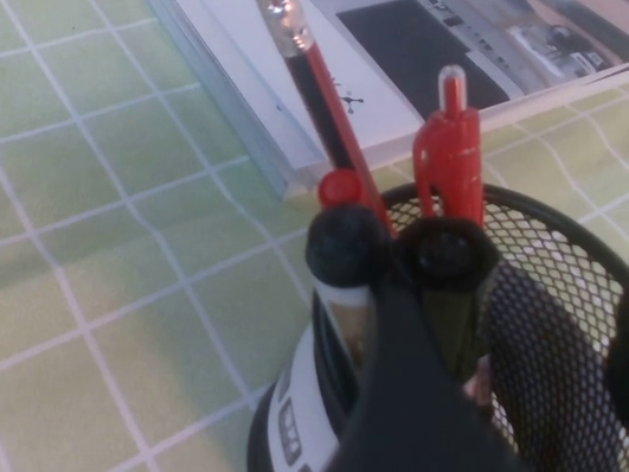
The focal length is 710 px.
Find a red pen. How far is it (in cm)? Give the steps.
Pixel: (448, 142)
Opposite edges: (413, 148), (479, 145)
Apparent span = √((479 - 413)² + (148 - 145)²) = 66 px
Actual span ≈ 1.5 cm
Distance from the camera = focal length · actual span / apparent span = 710 · 1.5 / 66 = 16.1 cm
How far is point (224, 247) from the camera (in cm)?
28.2
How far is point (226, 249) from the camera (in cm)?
28.2
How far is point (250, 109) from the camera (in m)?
0.299
